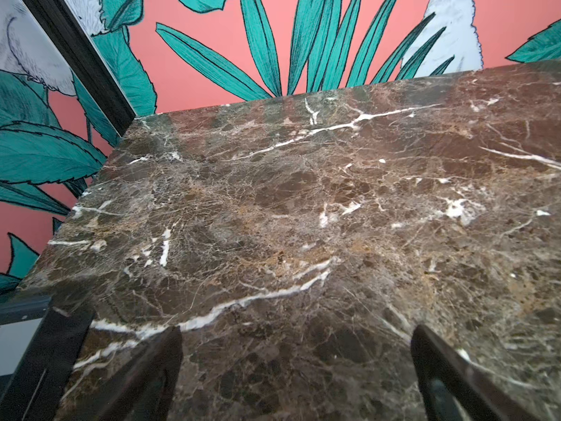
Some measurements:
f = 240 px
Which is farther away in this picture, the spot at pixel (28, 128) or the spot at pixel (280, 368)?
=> That would be the spot at pixel (28, 128).
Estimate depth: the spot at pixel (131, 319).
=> It's 19.1 cm away.
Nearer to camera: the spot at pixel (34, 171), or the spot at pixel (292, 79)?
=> The spot at pixel (34, 171) is closer.
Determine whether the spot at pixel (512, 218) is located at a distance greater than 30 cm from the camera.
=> No
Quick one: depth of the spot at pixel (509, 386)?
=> The depth is 12.8 cm.
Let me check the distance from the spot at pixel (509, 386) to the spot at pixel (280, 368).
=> roughly 13.1 cm
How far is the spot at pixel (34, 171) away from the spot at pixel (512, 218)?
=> About 50.1 cm.
